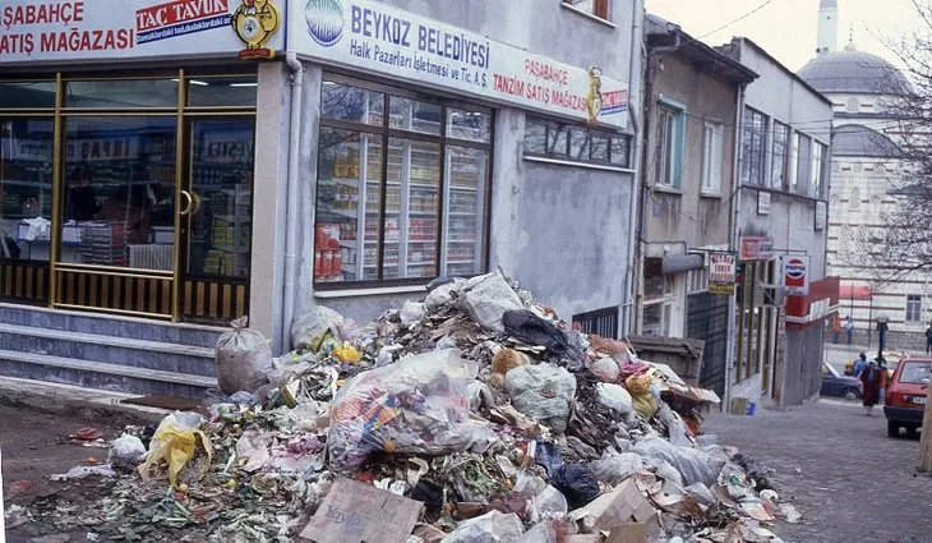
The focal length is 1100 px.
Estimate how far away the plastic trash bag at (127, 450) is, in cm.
803.9
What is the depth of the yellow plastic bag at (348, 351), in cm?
975.8
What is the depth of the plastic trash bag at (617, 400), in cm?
1000.8
